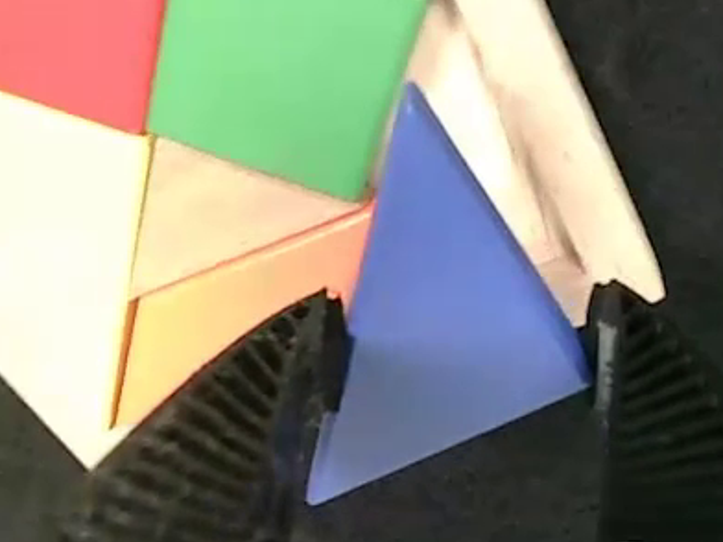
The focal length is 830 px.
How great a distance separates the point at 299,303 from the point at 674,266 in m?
0.07

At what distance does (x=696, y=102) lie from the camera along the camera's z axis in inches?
4.87

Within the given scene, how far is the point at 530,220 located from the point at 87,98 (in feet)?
0.24

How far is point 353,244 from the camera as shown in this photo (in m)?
0.14

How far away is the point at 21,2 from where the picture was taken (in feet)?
0.42

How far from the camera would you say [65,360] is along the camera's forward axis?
0.17 metres

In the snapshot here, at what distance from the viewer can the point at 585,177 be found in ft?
0.42

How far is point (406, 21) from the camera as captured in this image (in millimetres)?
116

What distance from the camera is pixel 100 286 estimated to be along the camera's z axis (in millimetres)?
155

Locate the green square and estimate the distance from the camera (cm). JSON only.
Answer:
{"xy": [284, 52], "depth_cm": 12.1}

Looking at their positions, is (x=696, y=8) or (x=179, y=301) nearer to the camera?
(x=696, y=8)

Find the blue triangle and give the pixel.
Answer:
(441,264)

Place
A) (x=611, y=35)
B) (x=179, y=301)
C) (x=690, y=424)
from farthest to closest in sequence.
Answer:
(x=179, y=301)
(x=611, y=35)
(x=690, y=424)

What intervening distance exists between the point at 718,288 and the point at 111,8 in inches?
4.29

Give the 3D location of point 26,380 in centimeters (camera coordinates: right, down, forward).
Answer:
(-6.5, 2.1, 17.3)

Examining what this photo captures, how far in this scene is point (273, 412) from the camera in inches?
4.11

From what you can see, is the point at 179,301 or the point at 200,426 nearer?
the point at 200,426

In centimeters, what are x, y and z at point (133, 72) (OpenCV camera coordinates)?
(-3.5, -3.0, 12.9)

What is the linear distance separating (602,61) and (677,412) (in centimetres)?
5.5
